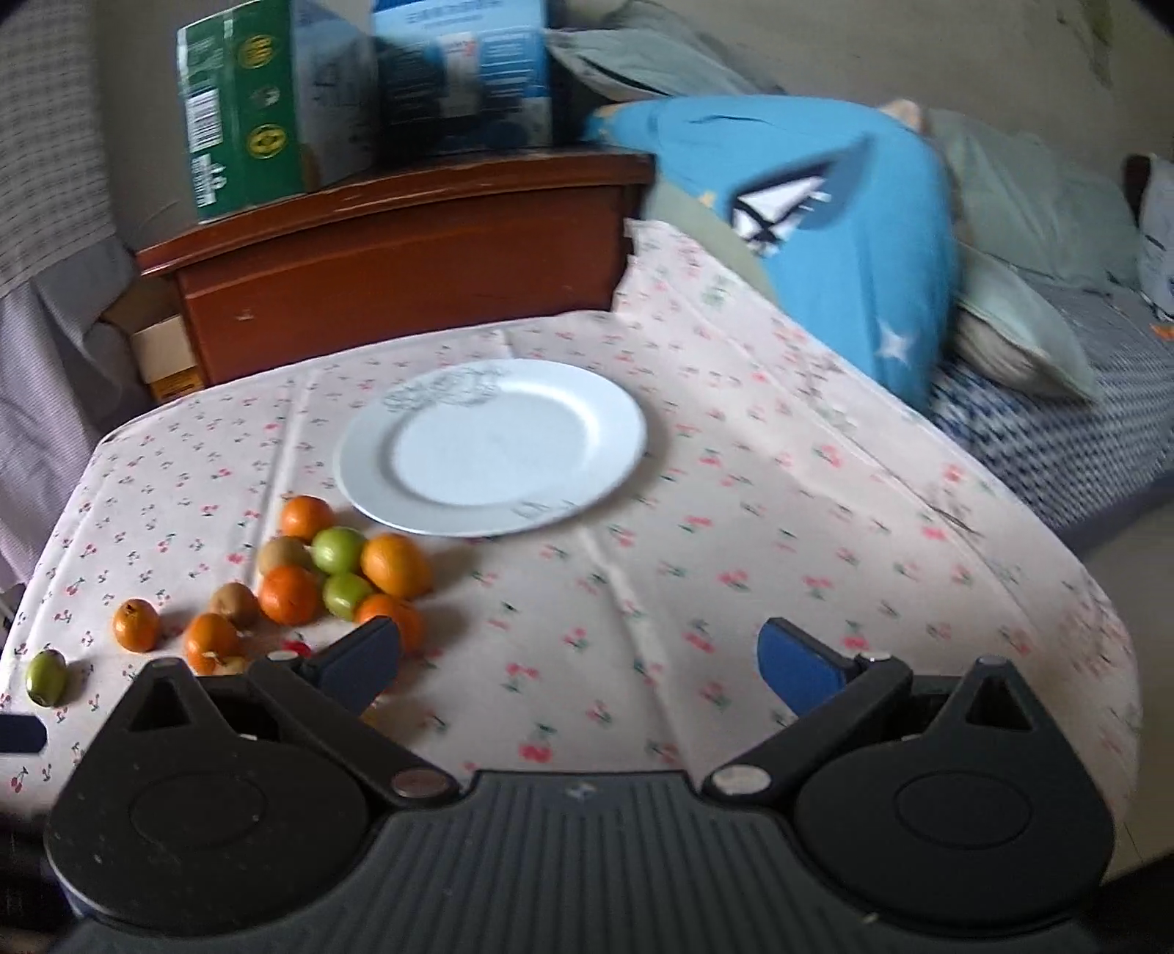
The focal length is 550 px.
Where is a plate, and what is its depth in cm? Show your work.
Location: (492, 445)
Opposite edges: (332, 463), (648, 434)
Size in pixels = √((648 − 332)² + (463 − 434)²) = 317 px
Real size ≈ 20.8 cm
Distance = focal length × real size ÷ size in pixels = 550 × 20.8 ÷ 317 = 36.1 cm
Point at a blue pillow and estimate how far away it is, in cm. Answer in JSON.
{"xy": [830, 235], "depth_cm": 25.1}
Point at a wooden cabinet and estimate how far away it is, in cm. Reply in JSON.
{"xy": [397, 257], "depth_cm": 44.0}
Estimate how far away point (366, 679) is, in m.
0.108
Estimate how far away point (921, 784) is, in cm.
4.8
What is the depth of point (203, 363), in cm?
44.0
